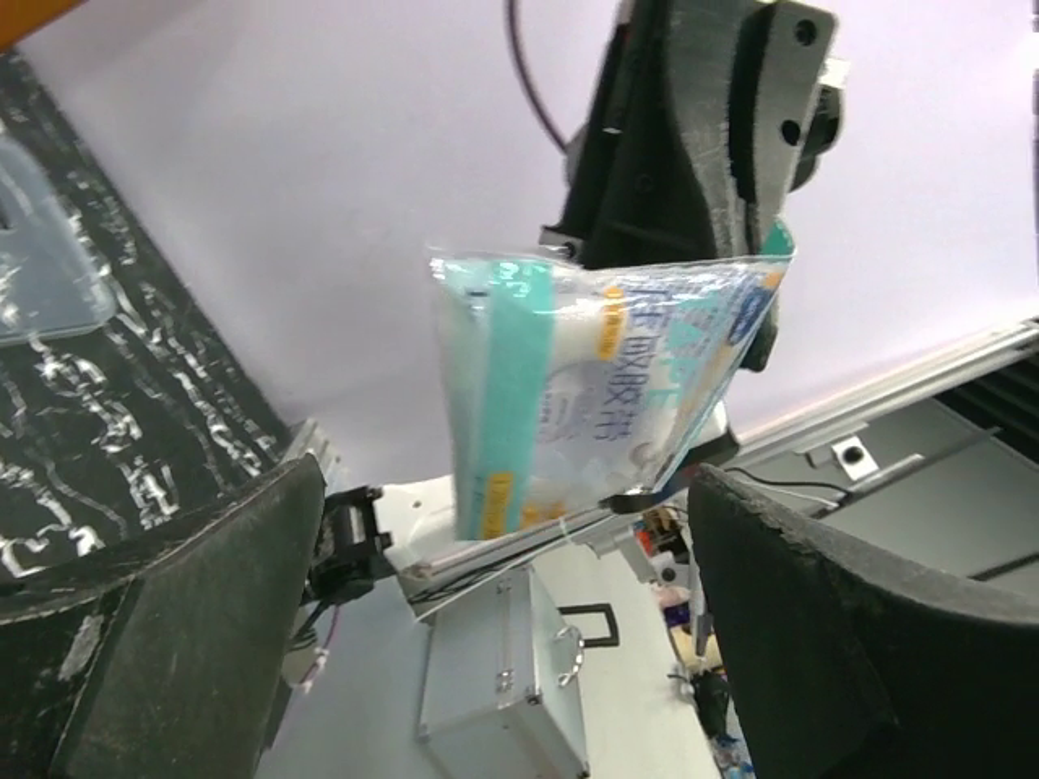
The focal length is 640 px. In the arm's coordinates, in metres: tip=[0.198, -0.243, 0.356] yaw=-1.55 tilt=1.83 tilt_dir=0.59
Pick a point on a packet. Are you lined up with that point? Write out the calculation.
Packet: pixel (585, 391)
Going straight down, the gripper lands at: (499, 474)
Gap right in the picture ≈ -0.013 m (as if seen from straight overhead; perspective puts the point's pixel right of the landing spot)
Gap up in the picture ≈ -0.015 m (as if seen from straight overhead; perspective puts the point's pixel above the landing spot)
Picture right, in the arm's axes = (cos(yaw), sin(yaw)) = (cos(-1.55), sin(-1.55)) = (0.021, -1.000)
Picture up, in the arm's axes = (-sin(yaw), cos(yaw)) = (1.000, 0.021)
Move = gap right * picture right + gap up * picture up = -0.013 * (0.021, -1.000) + (-0.015) * (1.000, 0.021) = (-0.015, 0.013) m
Target = tip + move = (0.198, -0.243) + (-0.015, 0.013) = (0.183, -0.230) m
Distance to move = sqrt((-0.015)^2 + 0.013^2) = 0.01985 m
Lined up (within 0.02 m)? 0.01985 < 0.02, so yes
